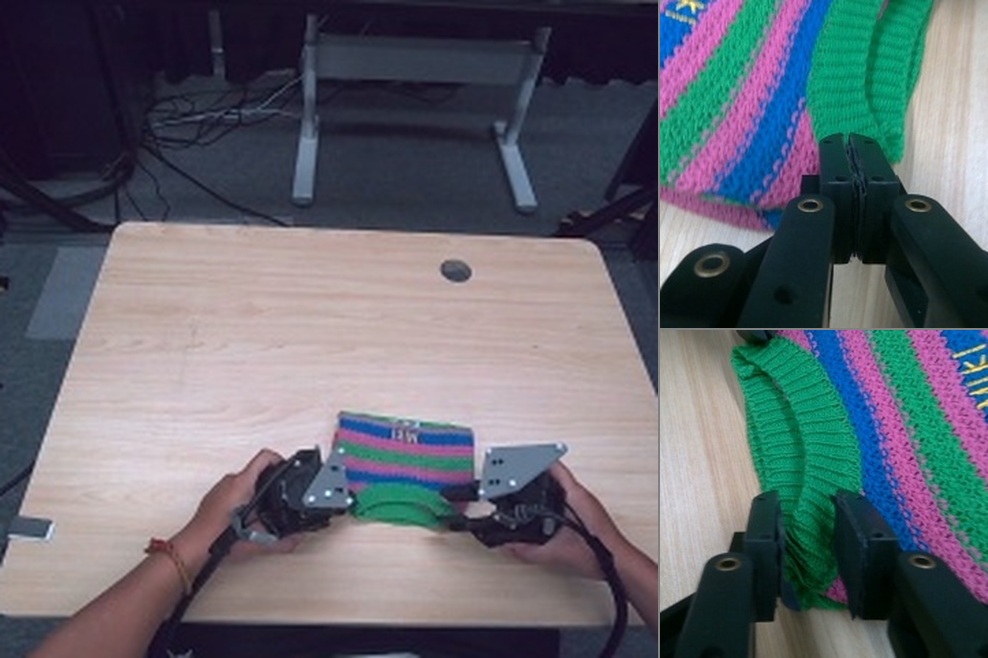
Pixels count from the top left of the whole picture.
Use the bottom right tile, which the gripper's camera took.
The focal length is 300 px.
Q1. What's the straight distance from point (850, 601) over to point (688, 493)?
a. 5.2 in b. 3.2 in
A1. b. 3.2 in

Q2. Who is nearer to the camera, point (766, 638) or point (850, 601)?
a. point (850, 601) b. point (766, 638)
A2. a. point (850, 601)

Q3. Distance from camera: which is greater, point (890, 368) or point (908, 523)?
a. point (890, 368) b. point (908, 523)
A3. a. point (890, 368)

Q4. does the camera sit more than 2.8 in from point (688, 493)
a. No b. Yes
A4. b. Yes

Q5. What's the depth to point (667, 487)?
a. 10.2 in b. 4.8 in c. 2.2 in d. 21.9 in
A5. b. 4.8 in

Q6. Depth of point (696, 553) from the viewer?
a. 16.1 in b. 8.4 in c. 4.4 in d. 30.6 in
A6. c. 4.4 in

